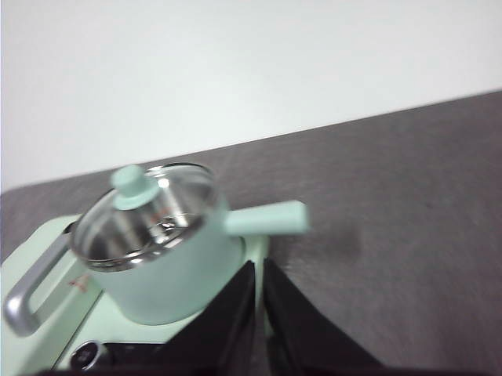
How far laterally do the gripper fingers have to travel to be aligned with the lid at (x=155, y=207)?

About 9.8 cm to the left, I think.

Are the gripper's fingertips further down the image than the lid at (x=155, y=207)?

Yes.

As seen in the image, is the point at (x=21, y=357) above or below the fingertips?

In the image, the point at (x=21, y=357) is below the fingertips.

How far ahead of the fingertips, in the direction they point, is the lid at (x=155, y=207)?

Estimated 20.7 cm.

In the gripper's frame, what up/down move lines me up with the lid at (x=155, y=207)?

The gripper should go 7.0 cm down.

